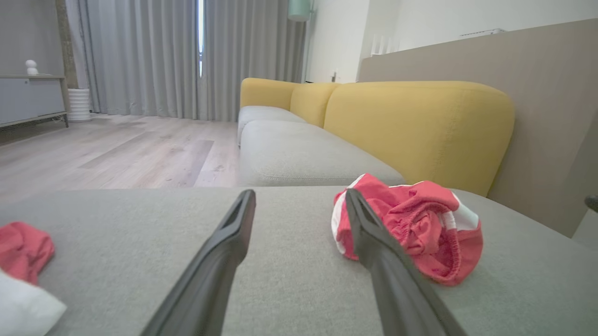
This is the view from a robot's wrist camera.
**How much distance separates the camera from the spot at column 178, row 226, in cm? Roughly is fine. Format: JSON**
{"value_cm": 31}

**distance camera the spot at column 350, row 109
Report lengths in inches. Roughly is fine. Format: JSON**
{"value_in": 53}

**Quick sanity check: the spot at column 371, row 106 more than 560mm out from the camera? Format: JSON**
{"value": true}

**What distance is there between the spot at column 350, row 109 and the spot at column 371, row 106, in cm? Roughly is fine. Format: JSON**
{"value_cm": 23}

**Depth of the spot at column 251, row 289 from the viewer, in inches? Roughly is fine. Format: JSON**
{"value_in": 9}

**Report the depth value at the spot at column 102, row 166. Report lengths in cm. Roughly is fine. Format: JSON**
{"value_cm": 141}

